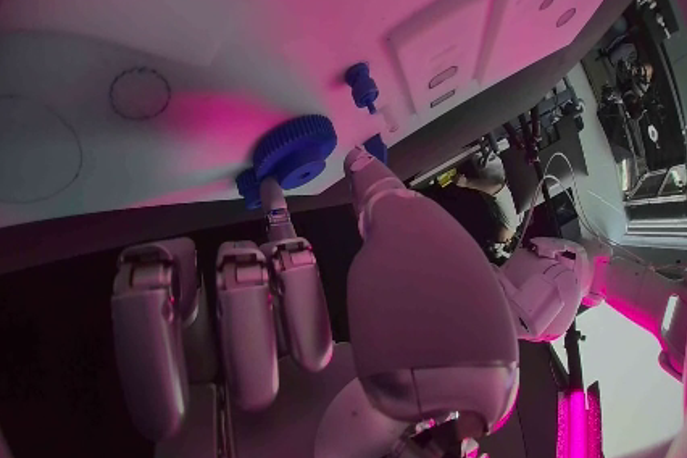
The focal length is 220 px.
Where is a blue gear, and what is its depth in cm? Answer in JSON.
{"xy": [294, 152], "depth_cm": 13.3}
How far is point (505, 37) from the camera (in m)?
0.10
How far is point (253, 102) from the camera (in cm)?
9.4
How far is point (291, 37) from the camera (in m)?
0.07
